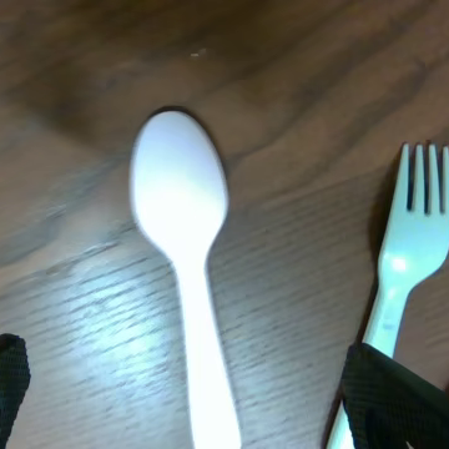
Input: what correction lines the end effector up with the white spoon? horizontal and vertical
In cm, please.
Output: Left by 0.1 centimeters and up by 2.1 centimeters.
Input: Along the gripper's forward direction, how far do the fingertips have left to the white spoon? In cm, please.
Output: 6.7 centimeters.
